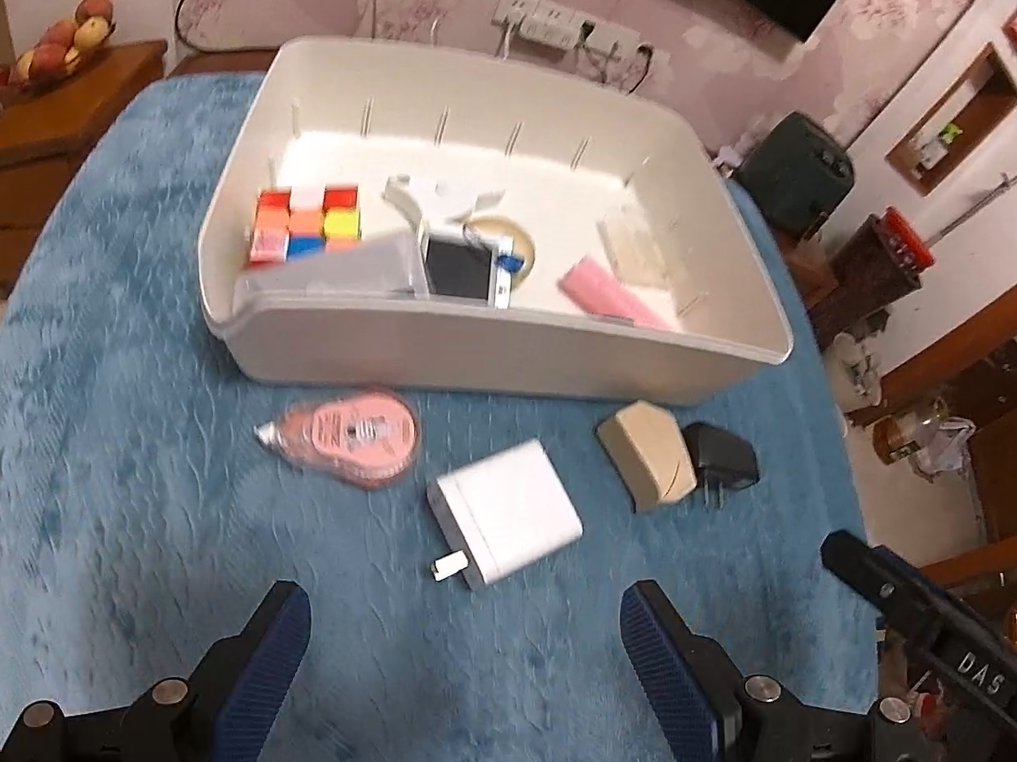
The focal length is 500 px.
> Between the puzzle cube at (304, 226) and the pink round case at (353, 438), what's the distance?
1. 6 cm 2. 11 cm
2
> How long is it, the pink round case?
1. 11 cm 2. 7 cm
2
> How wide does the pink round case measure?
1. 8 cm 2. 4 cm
2
